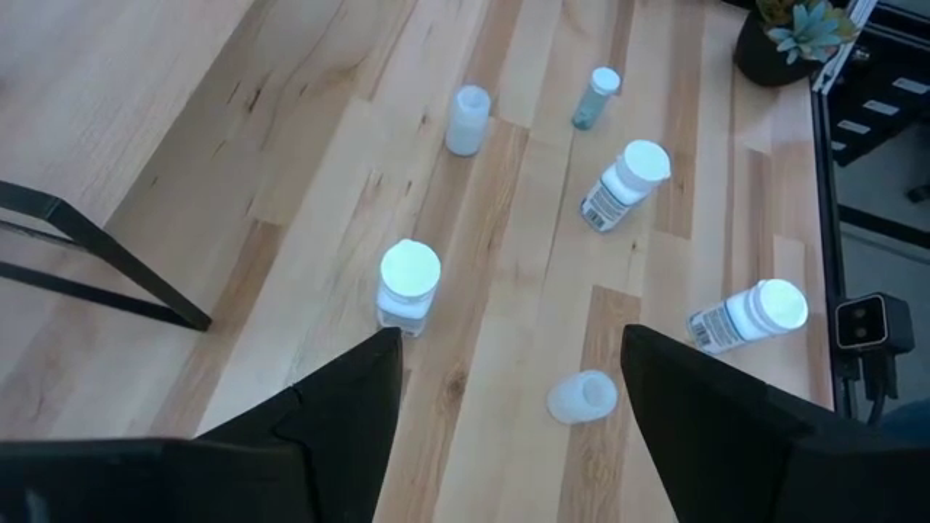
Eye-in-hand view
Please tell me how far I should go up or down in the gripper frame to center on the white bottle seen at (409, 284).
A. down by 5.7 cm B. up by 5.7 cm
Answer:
A
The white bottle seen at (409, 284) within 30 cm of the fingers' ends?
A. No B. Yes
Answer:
B
